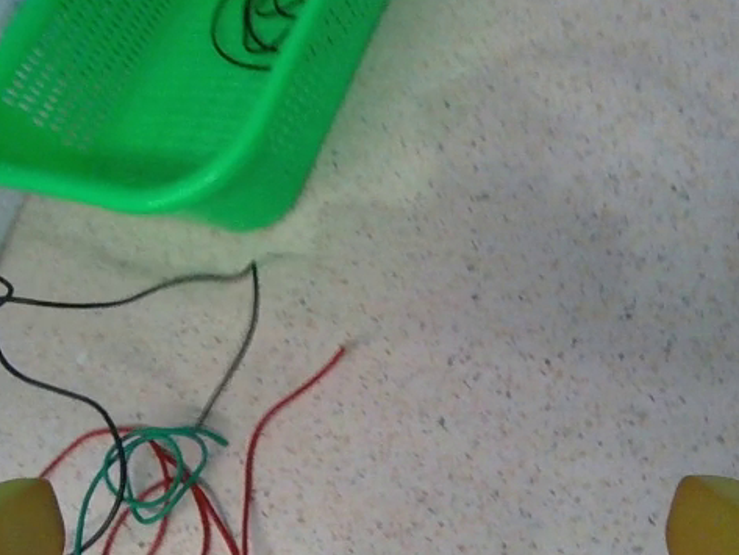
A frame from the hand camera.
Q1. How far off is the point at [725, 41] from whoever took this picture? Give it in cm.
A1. Maybe 33.6 centimeters.

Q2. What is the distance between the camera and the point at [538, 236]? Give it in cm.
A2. Its depth is about 32.7 centimeters.

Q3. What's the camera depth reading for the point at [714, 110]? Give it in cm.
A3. I'd estimate 32.1 centimeters.

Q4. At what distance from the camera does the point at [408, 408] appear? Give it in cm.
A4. The depth is 31.2 centimeters.

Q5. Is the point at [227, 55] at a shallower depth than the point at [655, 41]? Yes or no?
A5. no

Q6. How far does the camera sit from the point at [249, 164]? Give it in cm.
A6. It's 32.1 centimeters away.

